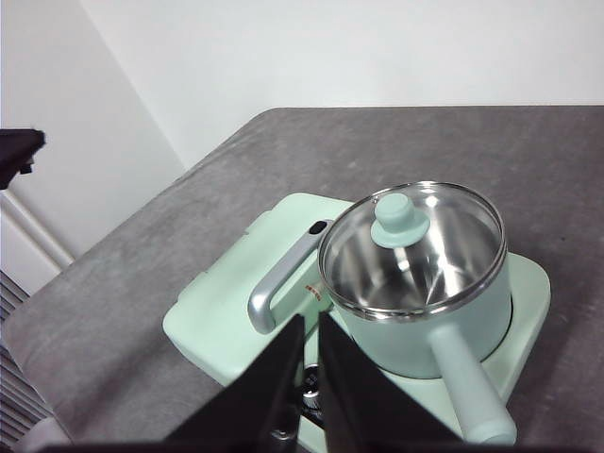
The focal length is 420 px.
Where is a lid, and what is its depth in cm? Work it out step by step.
Location: (437, 255)
Endpoints: (320, 274), (503, 228)
Apparent size = sqrt((503 - 320)**2 + (274 - 228)**2) = 189 px
Actual size ~ 15.2 cm
Distance = focal length * actual size / apparent size = 420 * 15.2 / 189 = 33.8 cm
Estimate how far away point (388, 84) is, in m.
0.88
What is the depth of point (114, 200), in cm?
151.2
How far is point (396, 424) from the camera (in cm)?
7.0
